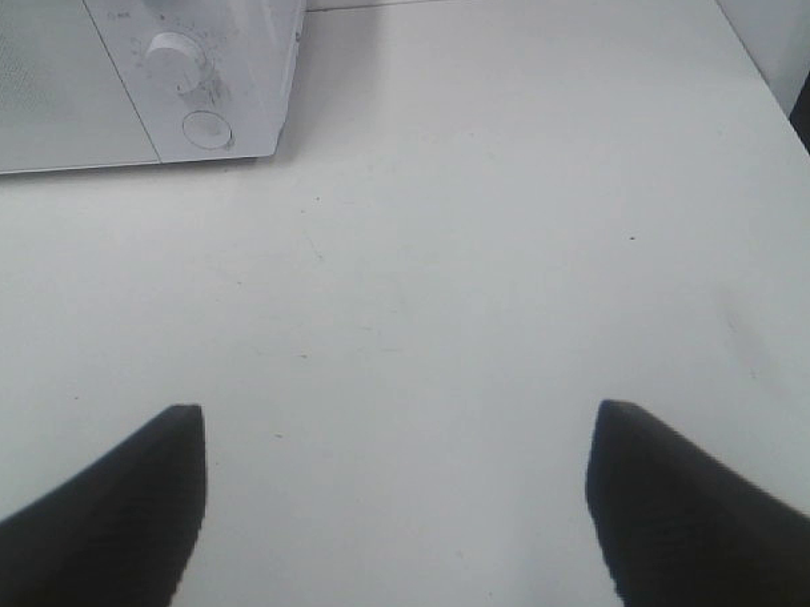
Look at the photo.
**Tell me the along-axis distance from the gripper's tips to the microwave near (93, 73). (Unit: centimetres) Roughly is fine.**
39

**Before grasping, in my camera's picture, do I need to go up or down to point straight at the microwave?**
up

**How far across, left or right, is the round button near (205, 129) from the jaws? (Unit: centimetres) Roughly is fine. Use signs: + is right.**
-14

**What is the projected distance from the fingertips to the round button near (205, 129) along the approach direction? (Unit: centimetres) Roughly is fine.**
41

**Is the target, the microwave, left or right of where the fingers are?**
left

